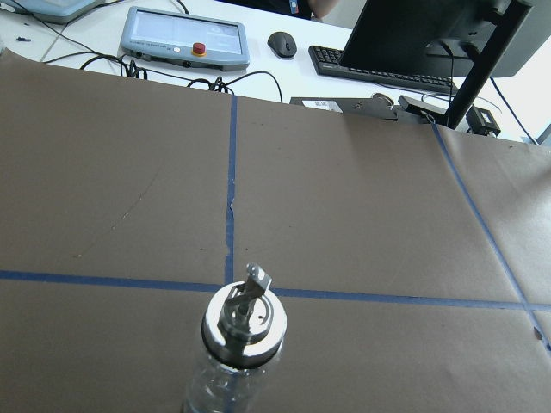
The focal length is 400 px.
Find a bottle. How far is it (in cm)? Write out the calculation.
Pixel: (244, 326)
Edges: (202, 334), (280, 352)
Span in pixels = √((280 - 202)² + (352 - 334)²) = 80 px
Physical span ≈ 5.1 cm
Depth = focal length × physical span / span in pixels = 400 × 5.1 / 80 = 25.5 cm
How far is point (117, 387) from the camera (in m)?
0.353
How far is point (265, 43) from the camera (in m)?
1.120
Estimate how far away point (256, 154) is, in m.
0.619
